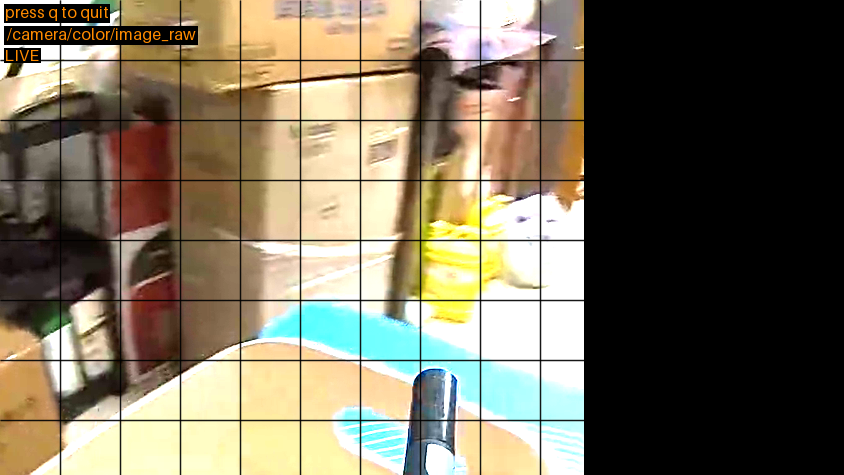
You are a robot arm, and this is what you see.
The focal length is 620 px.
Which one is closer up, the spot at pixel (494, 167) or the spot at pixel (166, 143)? spot at pixel (166, 143)
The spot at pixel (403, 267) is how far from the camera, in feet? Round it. 5
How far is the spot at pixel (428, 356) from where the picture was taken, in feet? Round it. 2
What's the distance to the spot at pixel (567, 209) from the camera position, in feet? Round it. 6
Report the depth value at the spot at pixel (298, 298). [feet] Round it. 4
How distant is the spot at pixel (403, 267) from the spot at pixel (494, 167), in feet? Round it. 2
